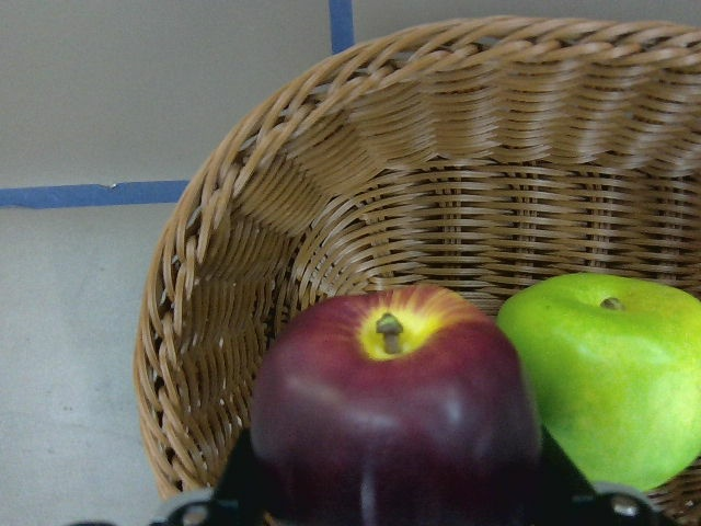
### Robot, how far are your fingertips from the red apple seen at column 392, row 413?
The Euclidean distance from the gripper fingertips to the red apple seen at column 392, row 413 is 48 mm.

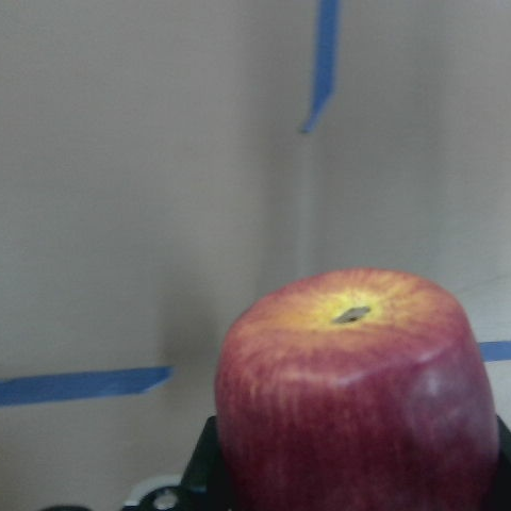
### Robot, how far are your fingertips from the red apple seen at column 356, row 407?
The Euclidean distance from the gripper fingertips to the red apple seen at column 356, row 407 is 50 mm.

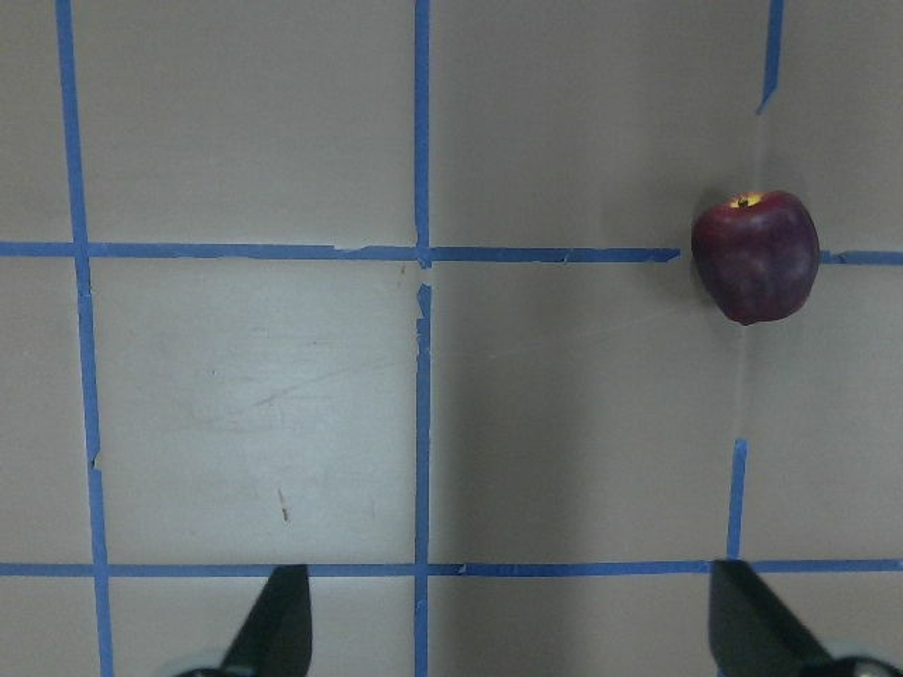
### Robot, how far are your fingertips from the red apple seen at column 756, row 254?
The Euclidean distance from the gripper fingertips to the red apple seen at column 756, row 254 is 324 mm.

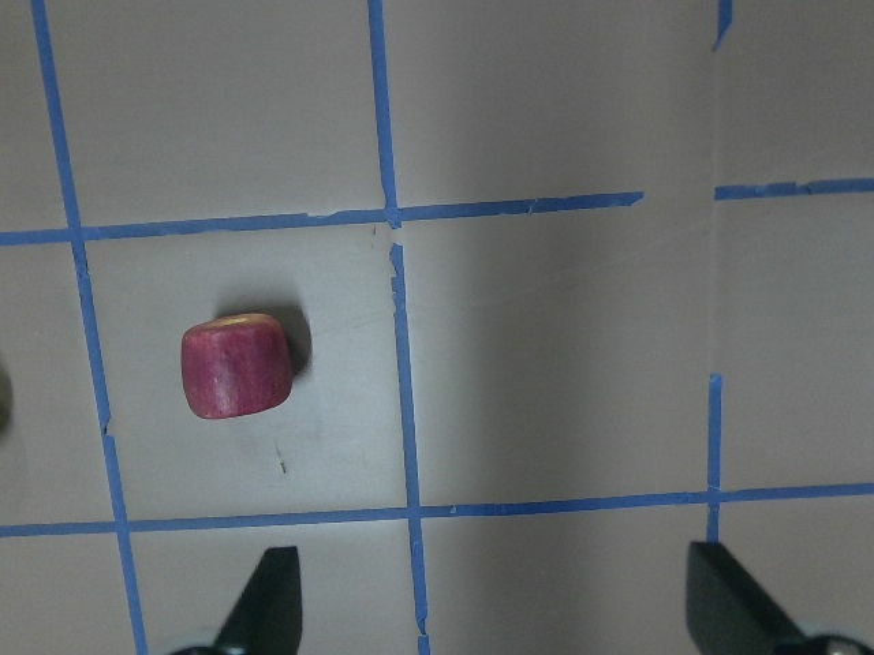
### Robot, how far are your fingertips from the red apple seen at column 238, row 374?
The Euclidean distance from the gripper fingertips to the red apple seen at column 238, row 374 is 303 mm.

